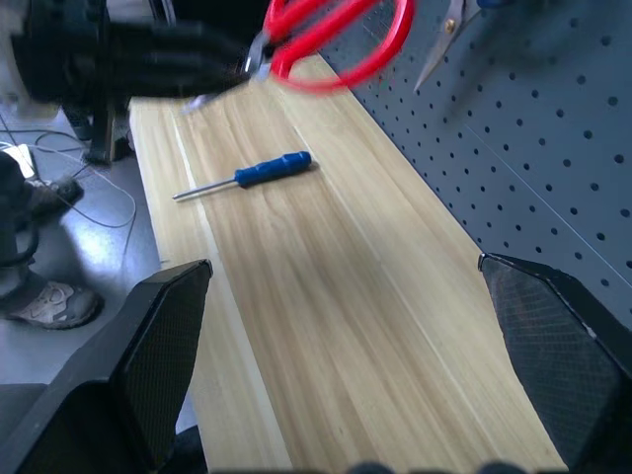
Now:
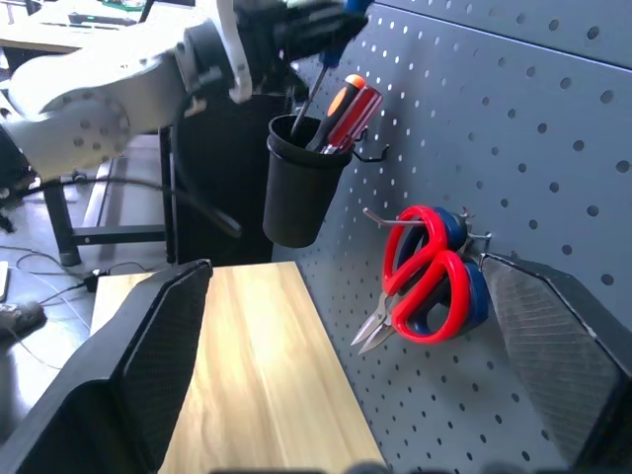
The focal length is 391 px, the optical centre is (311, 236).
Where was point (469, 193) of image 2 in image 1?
out of view
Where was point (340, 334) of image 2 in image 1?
[383, 103]
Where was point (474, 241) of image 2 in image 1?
out of view
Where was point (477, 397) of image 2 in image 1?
[553, 73]
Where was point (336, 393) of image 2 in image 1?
[387, 158]
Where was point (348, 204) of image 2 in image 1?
out of view
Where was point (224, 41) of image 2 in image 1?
out of view
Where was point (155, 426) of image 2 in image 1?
on the gripper
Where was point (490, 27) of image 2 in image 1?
out of view
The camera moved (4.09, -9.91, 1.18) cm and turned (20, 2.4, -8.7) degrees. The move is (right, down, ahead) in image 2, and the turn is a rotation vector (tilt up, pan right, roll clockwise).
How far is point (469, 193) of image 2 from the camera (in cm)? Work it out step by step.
In image 1: out of view, so can't triangulate
Estimated depth ≈ 25.7 cm
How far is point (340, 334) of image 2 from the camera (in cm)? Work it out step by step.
In image 1: (383, 103)
Lens distortion: small
Without the rotation = (383, 103) rotated by (-20, -2.4, 8.7) degrees = (371, 255)
Parallax in y = 255 - 334 = -79 px
Pixels from centre = 255 - 236 = 19 px
Depth = (focal length × move down - pixels from centre × move ahead) / parallax = (391 × (-9.91) - 19 × 1.18) / (-79) = (-3874.81 - 22.42) / (-79) = -3897.23 / (-79) = 49.3 cm
